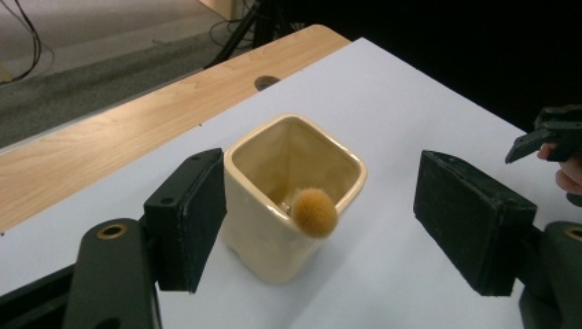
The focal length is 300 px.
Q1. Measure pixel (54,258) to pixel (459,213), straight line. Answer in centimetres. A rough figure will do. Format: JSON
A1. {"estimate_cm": 29}

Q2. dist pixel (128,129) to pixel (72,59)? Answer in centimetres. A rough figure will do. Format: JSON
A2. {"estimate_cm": 136}

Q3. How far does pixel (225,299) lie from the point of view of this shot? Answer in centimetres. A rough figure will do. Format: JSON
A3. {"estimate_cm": 24}

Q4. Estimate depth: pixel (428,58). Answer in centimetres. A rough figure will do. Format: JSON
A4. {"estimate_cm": 101}

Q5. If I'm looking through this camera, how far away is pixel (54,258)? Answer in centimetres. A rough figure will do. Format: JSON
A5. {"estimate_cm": 23}

